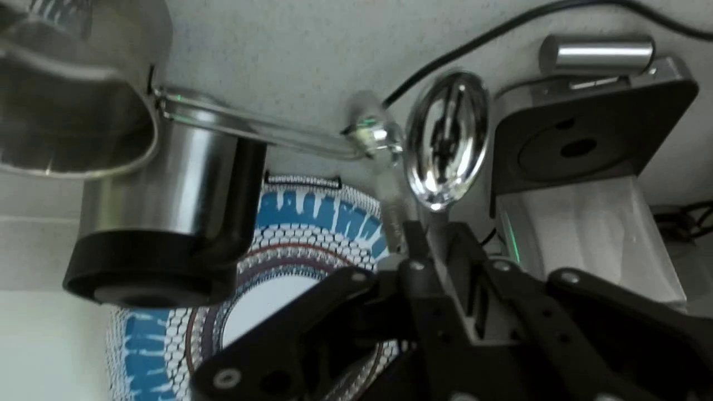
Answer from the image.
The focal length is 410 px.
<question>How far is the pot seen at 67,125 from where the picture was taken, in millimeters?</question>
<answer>Approx. 316 mm.</answer>
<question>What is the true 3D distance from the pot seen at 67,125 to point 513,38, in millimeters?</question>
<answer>Approx. 361 mm.</answer>
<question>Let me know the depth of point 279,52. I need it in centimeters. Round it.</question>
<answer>Approx. 34 cm.</answer>
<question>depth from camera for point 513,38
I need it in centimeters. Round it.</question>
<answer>Approx. 34 cm.</answer>
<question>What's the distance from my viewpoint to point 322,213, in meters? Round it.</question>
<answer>Approx. 0.55 m.</answer>
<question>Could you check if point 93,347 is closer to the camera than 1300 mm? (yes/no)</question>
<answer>Yes.</answer>
